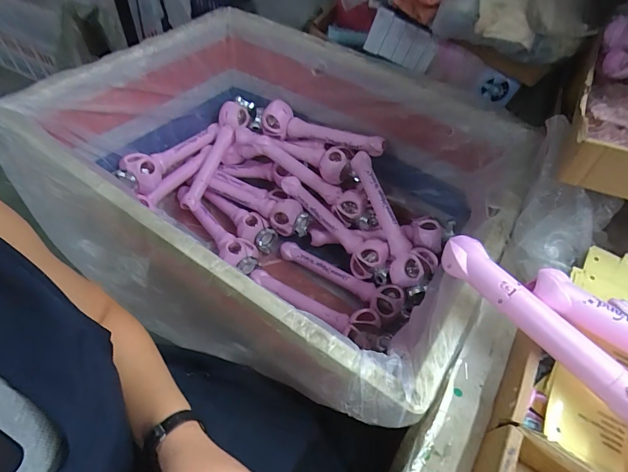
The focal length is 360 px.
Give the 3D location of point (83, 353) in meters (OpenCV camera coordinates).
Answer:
(-0.150, 0.076, 0.224)

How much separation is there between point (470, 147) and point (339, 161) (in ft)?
0.953

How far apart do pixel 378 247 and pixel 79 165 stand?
0.617m

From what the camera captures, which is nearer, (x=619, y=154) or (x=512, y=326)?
(x=619, y=154)

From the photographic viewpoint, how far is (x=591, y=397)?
0.387 meters

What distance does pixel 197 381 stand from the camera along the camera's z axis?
0.472 metres

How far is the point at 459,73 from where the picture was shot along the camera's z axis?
796 millimetres

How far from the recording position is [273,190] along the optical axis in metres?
0.974

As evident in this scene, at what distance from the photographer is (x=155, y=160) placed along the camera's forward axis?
33.07 inches

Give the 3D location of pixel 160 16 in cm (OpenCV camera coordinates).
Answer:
(-75.2, -107.0, 175.4)

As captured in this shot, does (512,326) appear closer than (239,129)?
Yes

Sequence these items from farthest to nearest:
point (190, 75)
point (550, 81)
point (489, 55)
point (190, 75) > point (550, 81) > point (489, 55)

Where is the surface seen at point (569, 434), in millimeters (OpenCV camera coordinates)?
(256, 200, 367)

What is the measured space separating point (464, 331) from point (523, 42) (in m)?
0.511

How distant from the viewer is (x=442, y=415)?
0.393 m

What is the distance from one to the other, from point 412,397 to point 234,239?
61.3 centimetres

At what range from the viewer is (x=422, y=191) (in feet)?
2.968

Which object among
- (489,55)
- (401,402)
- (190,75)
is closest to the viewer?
(401,402)

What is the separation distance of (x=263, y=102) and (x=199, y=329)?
2.259 ft

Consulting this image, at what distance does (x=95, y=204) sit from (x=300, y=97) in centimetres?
57.8

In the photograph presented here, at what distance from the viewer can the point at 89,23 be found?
116.6 centimetres

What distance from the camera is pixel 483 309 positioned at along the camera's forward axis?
0.484 meters
